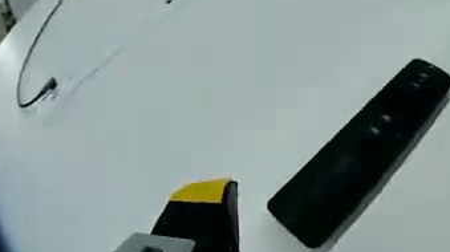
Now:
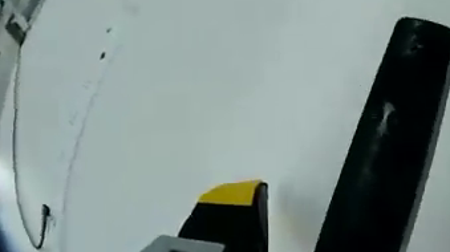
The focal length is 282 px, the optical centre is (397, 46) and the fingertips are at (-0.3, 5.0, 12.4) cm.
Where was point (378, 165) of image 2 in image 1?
[360, 153]
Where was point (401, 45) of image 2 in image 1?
[407, 78]
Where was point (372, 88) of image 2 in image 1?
[371, 100]
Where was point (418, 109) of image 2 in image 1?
[404, 125]
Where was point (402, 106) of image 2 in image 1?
[394, 120]
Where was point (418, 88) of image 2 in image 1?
[408, 110]
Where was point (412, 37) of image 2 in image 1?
[417, 74]
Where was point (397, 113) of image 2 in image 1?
[390, 123]
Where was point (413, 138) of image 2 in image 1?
[392, 139]
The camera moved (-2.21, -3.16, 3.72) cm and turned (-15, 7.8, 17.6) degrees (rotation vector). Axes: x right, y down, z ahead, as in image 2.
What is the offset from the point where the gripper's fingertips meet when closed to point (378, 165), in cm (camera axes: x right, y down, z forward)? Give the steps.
Same point in image 1: (360, 153)
Lens distortion: small
Corrected for the turn = (360, 153) rotated by (15, -7.8, -17.6) degrees = (346, 88)
Disparity in y = 88 - 165 = -77 px
Pixels from centre = 88 - 46 = 42 px
Depth = (focal length * move down - pixels from centre * move ahead) / disparity = (282 * (-3.16) - 42 * 3.72) / (-77) = (-891.12 - 156.24) / (-77) = -1047.36 / (-77) = 13.6 cm
Right of the camera: about -1.0 cm
Down from the camera: about 6.1 cm
From the fingertips = (right, down, depth) - fingertips = (-1.0, 6.1, 13.6) - (-0.3, 5.0, 12.4) = (-0.7, 1.1, 1.2) cm
Between the fingers? maybe
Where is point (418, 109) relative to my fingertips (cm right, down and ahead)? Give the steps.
Same point in image 1: (404, 125)
Lens distortion: small
Corrected for the turn = (404, 125) rotated by (15, -7.8, -17.6) degrees = (378, 50)
Disparity in y = 50 - 109 = -59 px
Pixels from centre = 50 - 46 = 4 px
Depth = (focal length * move down - pixels from centre * move ahead) / disparity = (282 * (-3.16) - 4 * 3.72) / (-59) = (-891.12 - 14.88) / (-59) = -906 / (-59) = 15.4 cm
Right of the camera = (x - centre x) * depth / focal length = (418 - 397) * 15.4 / 282 = 1.1 cm
Down from the camera = (y - centre y) * depth / focal length = (109 - 46) * 15.4 / 282 = 3.4 cm
From the fingertips = (right, down, depth) - fingertips = (1.1, 3.4, 15.4) - (-0.3, 5.0, 12.4) = (1.4, -1.6, 3.0) cm
Between the fingers? no
